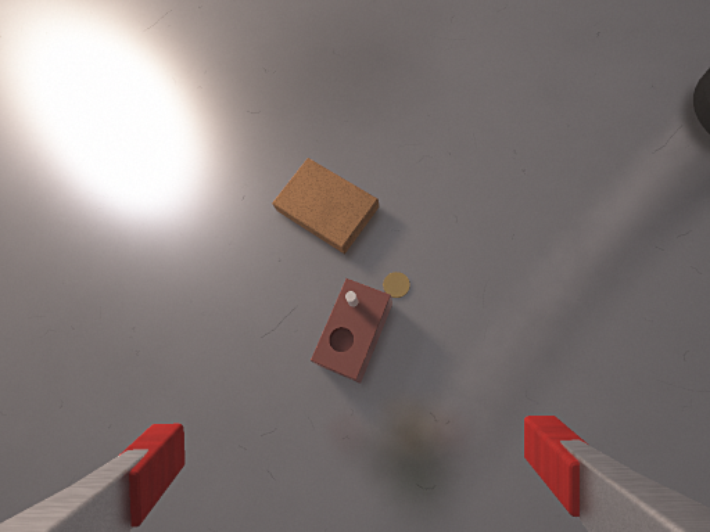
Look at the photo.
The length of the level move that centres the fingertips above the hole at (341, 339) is 6.7 cm.
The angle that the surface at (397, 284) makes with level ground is 0°.
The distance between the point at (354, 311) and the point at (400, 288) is 4.7 cm.
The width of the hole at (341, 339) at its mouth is 1.7 cm.
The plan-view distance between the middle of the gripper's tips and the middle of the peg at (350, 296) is 8.9 cm.
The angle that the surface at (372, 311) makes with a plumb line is 90°.
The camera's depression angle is 71°.
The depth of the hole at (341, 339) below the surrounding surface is 0.7 cm.
